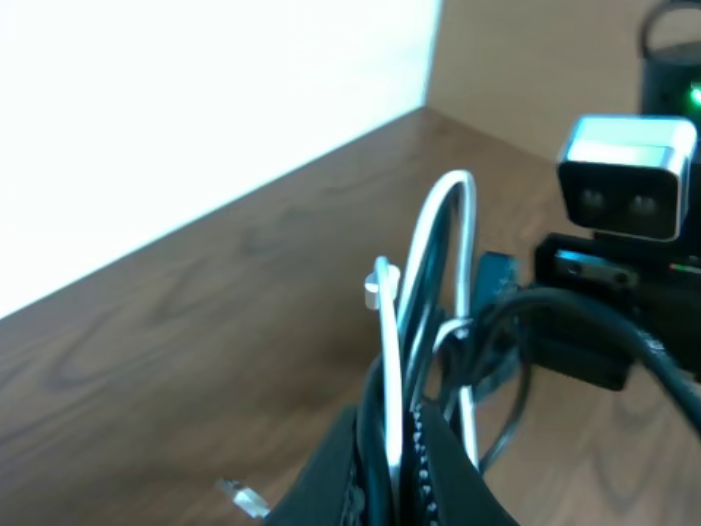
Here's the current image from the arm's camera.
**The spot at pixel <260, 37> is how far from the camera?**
22.3 inches

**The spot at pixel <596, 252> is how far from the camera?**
8.3 inches

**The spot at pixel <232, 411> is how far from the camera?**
17.1 inches

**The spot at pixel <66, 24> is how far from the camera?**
16.1 inches

